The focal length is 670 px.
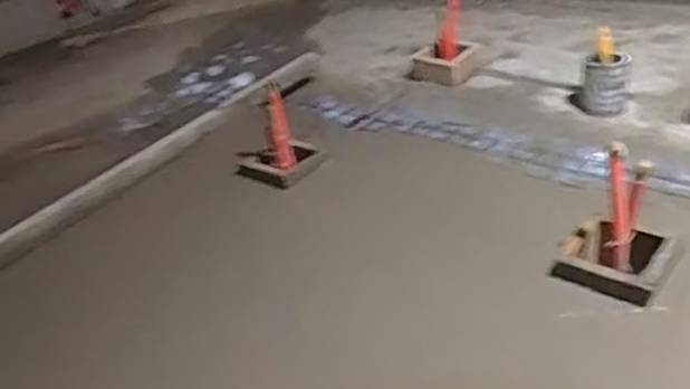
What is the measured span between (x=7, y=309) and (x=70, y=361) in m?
0.173

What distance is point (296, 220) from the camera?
4.632 ft

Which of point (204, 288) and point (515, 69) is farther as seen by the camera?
point (515, 69)

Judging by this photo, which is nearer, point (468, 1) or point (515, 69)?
point (515, 69)

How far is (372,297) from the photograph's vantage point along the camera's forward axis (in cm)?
136.9

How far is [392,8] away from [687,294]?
6.381 ft

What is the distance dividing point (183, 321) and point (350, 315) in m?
0.365

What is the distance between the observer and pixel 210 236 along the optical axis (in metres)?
1.460

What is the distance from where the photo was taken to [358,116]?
5.697ft

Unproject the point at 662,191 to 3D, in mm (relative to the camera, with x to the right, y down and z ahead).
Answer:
(611, -5, 1280)

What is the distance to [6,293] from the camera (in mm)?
1370

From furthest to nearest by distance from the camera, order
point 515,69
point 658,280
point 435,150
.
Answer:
point 515,69, point 435,150, point 658,280

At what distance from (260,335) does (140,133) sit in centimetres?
64.9

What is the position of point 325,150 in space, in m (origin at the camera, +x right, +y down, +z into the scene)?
(-0.043, -0.097, 1.467)

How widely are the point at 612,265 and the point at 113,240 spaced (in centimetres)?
100.5

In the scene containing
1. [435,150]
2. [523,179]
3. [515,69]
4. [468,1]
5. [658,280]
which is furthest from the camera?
[468,1]

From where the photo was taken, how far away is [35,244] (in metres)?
1.408

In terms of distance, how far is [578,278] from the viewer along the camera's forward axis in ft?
3.394

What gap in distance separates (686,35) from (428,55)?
2.826 ft

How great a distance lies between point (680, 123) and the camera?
1.559 metres

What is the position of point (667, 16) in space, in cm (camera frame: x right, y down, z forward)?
(107.9, -59.7, 222.8)

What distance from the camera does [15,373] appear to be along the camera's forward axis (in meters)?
1.382

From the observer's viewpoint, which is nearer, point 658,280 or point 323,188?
point 658,280
